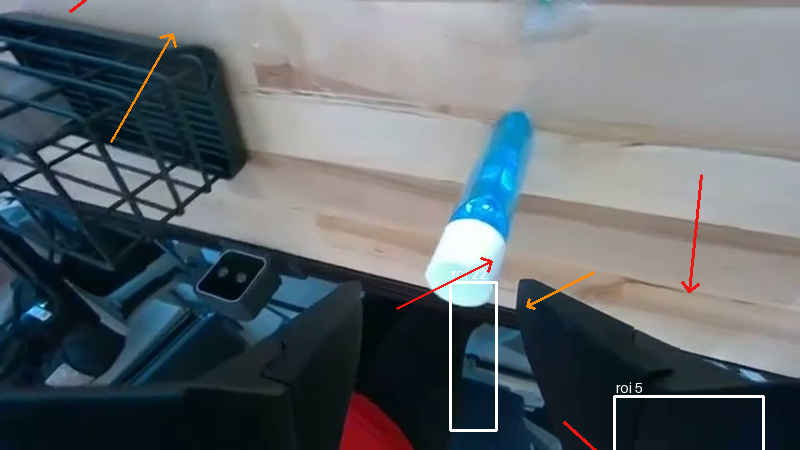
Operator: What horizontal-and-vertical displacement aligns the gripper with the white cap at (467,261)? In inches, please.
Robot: right by 0.2, up by 0.3
